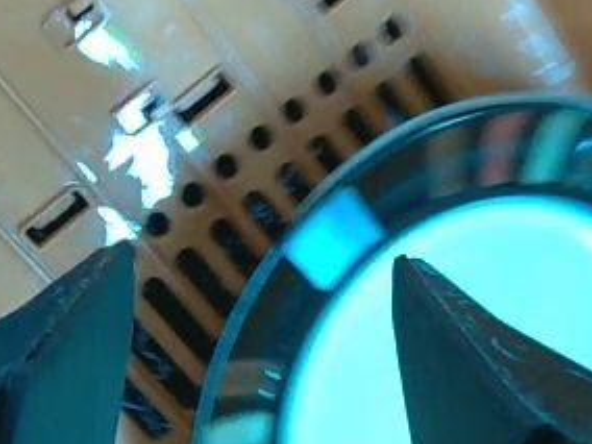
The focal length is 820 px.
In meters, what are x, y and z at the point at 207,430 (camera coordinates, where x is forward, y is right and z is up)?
(0.244, -0.026, -0.061)

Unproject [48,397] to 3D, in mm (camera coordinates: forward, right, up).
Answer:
(93, -28, -20)

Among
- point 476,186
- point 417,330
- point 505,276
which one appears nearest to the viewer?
point 417,330

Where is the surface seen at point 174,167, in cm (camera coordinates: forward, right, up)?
(28.1, -4.2, 1.9)

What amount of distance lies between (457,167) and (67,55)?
0.425 feet

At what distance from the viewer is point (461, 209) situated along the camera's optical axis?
266mm

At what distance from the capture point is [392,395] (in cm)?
27.8

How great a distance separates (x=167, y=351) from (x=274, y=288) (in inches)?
2.86

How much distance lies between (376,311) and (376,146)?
0.189 feet

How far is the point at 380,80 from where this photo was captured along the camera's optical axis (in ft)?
0.981

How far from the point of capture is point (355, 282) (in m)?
0.257

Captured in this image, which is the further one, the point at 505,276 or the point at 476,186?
the point at 505,276

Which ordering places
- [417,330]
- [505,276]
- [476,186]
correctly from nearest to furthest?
[417,330]
[476,186]
[505,276]

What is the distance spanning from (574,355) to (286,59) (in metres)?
0.150

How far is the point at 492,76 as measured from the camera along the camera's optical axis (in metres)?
0.312

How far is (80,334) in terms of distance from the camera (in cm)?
10.8

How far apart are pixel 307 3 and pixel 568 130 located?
9.8 cm

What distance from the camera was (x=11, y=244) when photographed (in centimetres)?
26.5

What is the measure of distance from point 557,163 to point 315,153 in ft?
0.276

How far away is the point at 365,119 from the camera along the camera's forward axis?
301mm

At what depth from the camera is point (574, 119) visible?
262mm
